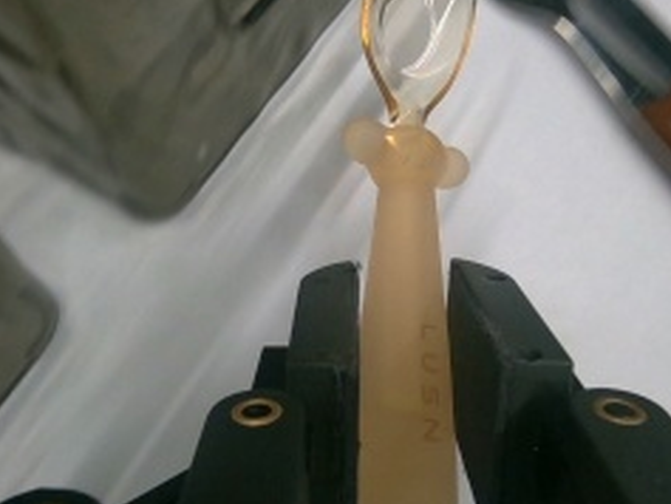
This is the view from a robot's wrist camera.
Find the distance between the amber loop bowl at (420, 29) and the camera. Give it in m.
about 0.135 m
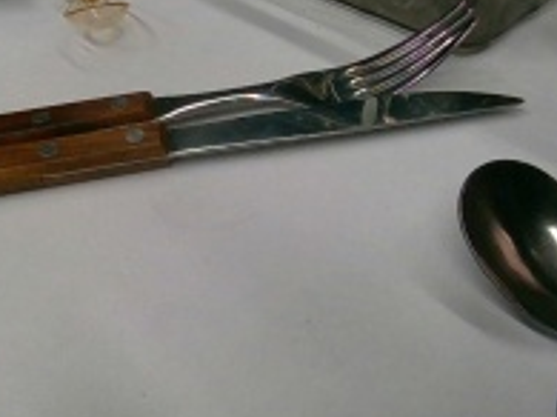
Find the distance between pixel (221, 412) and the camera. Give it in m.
about 0.134 m
